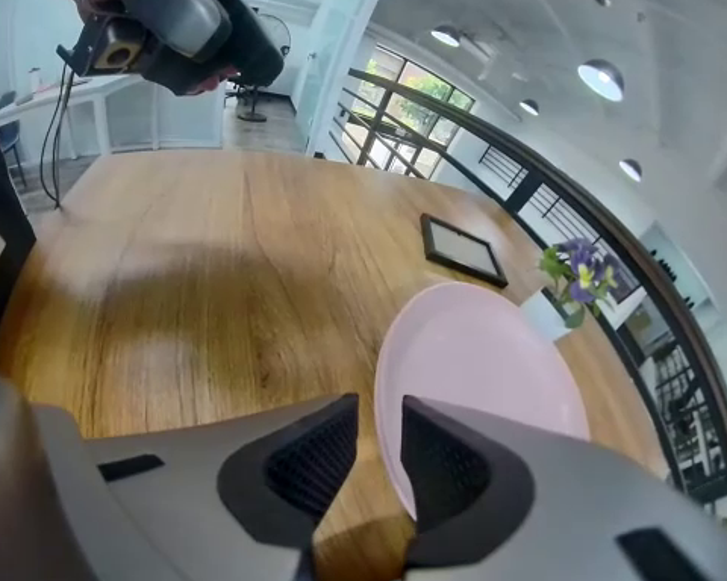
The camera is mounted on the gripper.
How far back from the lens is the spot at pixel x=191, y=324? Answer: 15.7 centimeters
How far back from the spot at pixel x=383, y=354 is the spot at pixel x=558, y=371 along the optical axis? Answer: 5.3 centimeters
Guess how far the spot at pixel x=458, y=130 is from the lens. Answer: 511.4 centimeters
